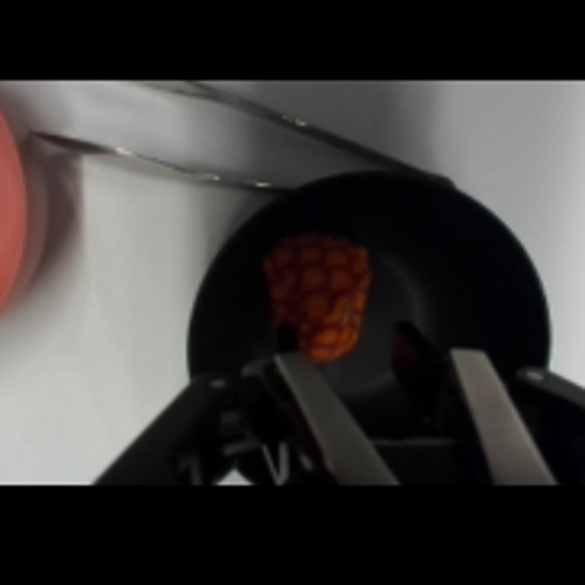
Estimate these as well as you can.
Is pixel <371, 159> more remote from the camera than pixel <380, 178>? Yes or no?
Yes

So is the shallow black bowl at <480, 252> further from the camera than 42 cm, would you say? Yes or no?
No

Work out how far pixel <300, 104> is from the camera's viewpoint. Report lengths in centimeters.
It's 22.6 cm away.

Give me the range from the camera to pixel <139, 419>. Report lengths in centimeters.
It's about 24.9 cm away.

